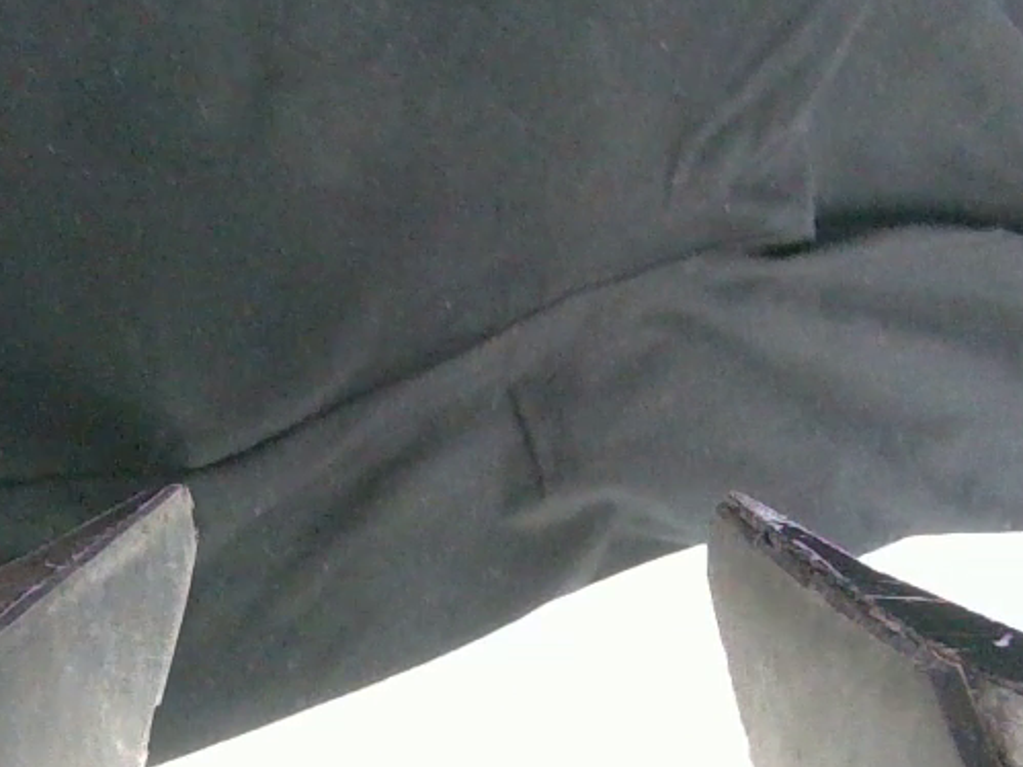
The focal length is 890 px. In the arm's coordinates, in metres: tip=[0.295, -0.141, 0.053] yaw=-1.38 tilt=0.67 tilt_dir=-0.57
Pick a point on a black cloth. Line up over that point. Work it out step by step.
Black cloth: pixel (472, 232)
Where the gripper would land: (373, 453)
Offset right in the image ~ 0.020 m
Offset up in the image ~ 0.042 m
Image right, in the arm's axes = (cos(yaw), sin(yaw)) = (cos(-1.38), sin(-1.38)) = (0.190, -0.982)
Image up, in the arm's axes = (-sin(yaw), cos(yaw)) = (0.982, 0.190)
Move = offset right * image right + offset up * image up = 0.020 * (0.190, -0.982) + 0.042 * (0.982, 0.190) = (0.045, -0.012) m
Goal = tip + move = (0.295, -0.141) + (0.045, -0.012) = (0.340, -0.153) m
Length of the move = sqrt(0.045**2 + (-0.012)**2) = 0.047 m
Lined up already (within 0.02 m)? 0.047 >= 0.02, so no
